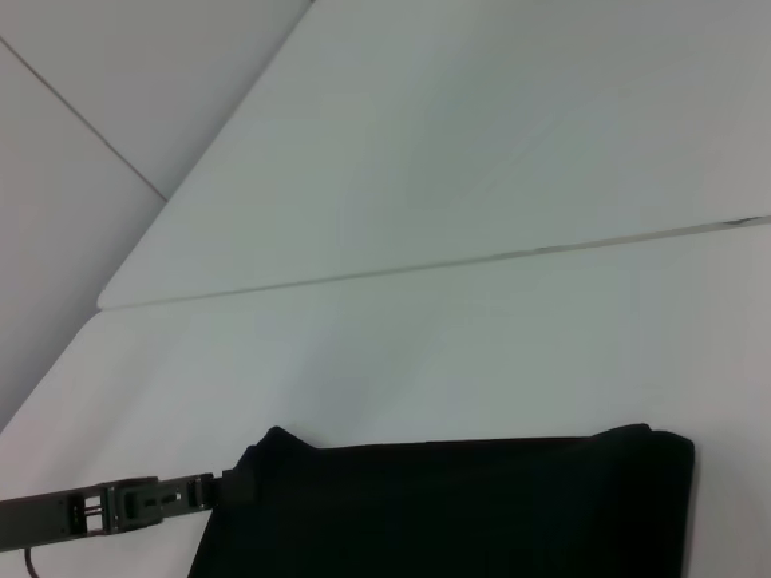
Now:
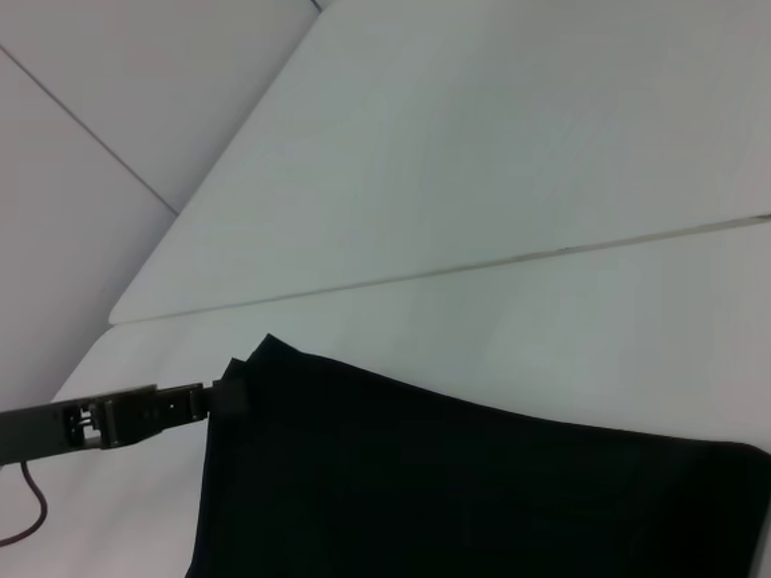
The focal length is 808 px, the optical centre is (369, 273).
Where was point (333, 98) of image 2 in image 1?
[324, 90]
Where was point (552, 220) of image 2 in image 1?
[532, 219]
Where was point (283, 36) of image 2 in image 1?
[274, 26]
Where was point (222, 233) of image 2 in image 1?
[211, 222]
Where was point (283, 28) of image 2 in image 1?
[275, 18]
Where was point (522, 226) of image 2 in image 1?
[504, 225]
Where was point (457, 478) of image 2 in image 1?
[433, 467]
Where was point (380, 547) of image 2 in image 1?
[358, 532]
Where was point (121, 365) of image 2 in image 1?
[108, 350]
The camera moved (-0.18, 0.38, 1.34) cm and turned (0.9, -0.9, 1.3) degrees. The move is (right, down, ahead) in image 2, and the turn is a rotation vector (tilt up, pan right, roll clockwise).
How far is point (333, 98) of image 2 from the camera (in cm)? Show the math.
Match in image 1: (324, 90)
Lens distortion: small
Corrected for the turn = (324, 90) rotated by (-0.9, 0.9, -1.3) degrees = (333, 104)
Shift in y = 104 - 98 = 6 px, too small to triangulate
Estimated depth ≈ 89.8 cm
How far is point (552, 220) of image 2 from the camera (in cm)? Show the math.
Match in image 1: (532, 219)
Lens distortion: small
Corrected for the turn = (532, 219) rotated by (-0.9, 0.9, -1.3) degrees = (544, 228)
Shift in x = 544 - 552 = -8 px, too small to triangulate
Estimated depth ≈ 49.6 cm
